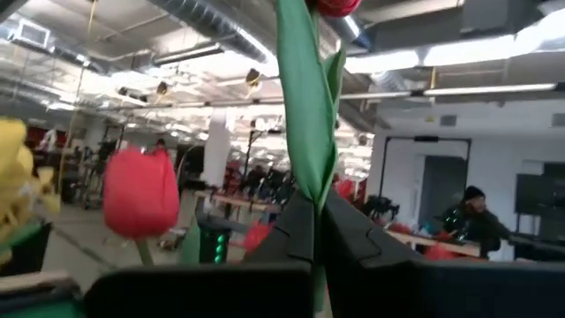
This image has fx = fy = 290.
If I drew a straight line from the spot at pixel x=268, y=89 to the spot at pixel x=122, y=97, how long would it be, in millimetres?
2478 millimetres
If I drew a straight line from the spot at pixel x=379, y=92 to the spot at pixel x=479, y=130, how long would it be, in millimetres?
1724 millimetres
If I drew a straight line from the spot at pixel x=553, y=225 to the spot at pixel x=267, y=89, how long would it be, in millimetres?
4192 millimetres
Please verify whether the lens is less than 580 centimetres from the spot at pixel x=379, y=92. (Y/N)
Y
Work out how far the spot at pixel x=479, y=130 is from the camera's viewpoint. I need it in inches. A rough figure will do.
166 inches
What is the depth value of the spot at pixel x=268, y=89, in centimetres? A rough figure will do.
432 centimetres
